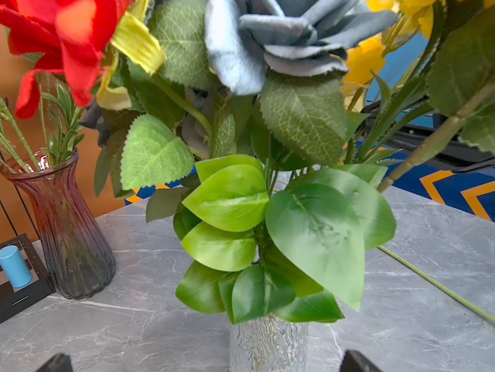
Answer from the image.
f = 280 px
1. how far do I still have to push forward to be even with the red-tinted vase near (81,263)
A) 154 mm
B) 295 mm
B) 295 mm
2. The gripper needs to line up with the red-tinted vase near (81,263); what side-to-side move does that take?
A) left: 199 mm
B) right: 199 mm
A) left: 199 mm
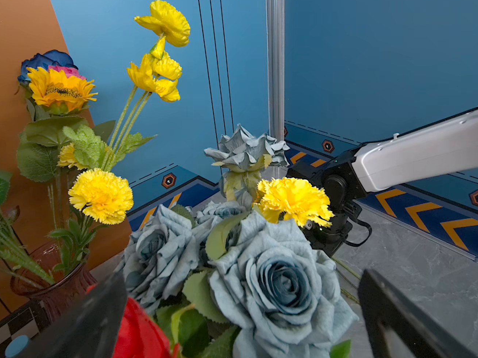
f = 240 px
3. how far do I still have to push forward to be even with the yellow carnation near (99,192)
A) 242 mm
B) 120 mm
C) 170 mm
C) 170 mm
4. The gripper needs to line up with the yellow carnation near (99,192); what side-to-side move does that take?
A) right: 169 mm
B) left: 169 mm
B) left: 169 mm
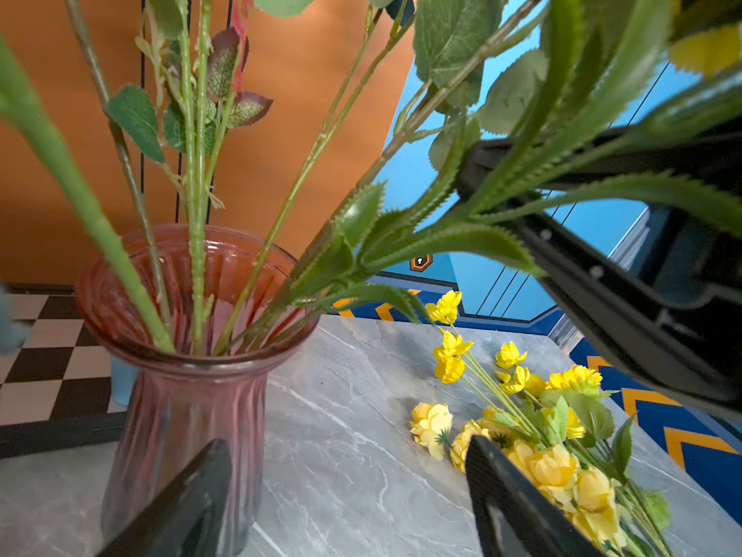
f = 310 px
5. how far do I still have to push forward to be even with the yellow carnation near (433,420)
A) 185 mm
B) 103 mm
A) 185 mm
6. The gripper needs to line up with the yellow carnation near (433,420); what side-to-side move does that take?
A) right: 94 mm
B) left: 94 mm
A) right: 94 mm
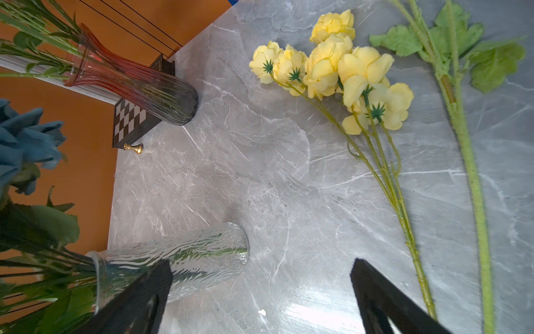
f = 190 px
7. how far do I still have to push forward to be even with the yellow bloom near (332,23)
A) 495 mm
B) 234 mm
B) 234 mm
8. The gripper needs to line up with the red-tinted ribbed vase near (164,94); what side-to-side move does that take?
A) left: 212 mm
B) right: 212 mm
A) left: 212 mm
